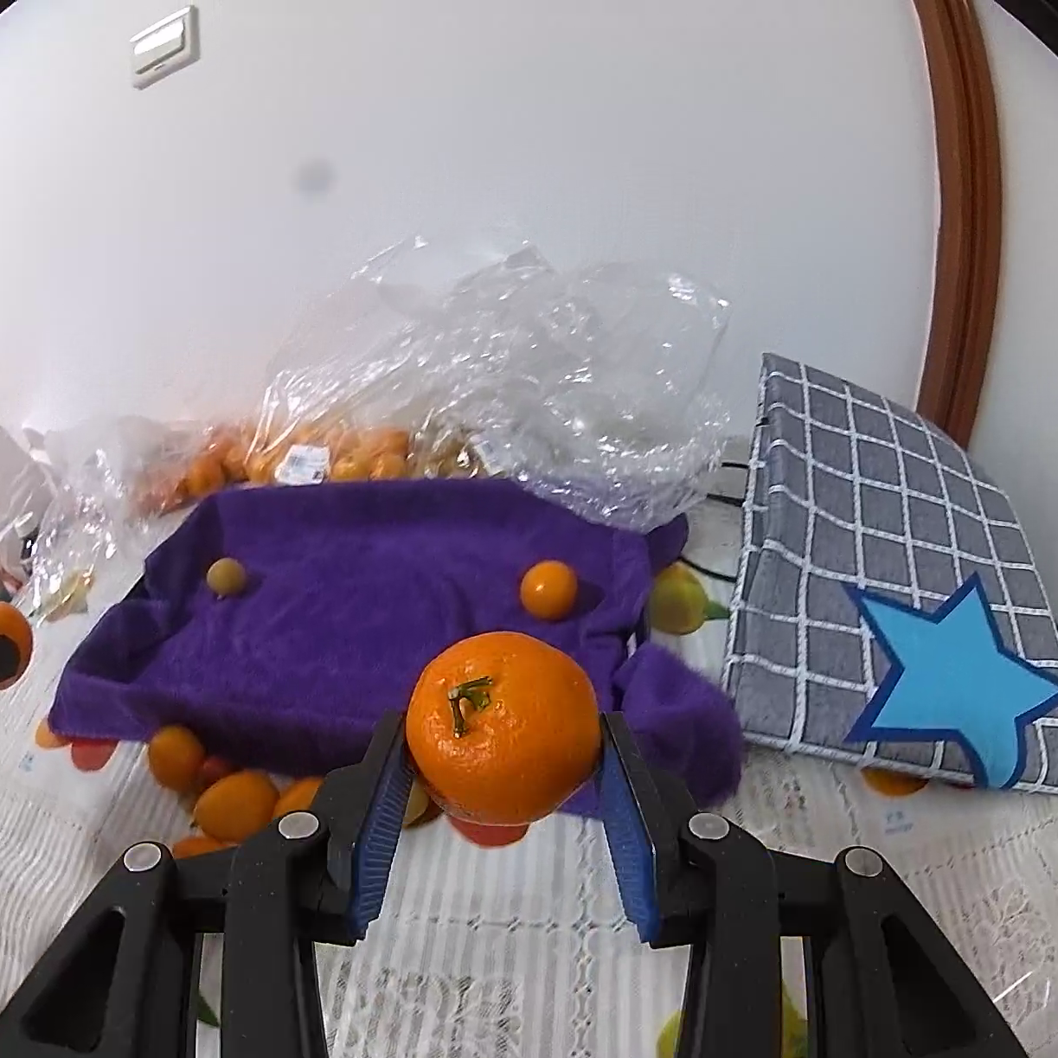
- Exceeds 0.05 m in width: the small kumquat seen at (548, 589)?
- No
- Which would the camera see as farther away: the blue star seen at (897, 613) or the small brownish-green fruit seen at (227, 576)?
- The small brownish-green fruit
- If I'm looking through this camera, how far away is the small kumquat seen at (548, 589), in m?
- Approximately 0.284 m
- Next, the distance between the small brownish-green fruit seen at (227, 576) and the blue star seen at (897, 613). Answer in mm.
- Approximately 423 mm
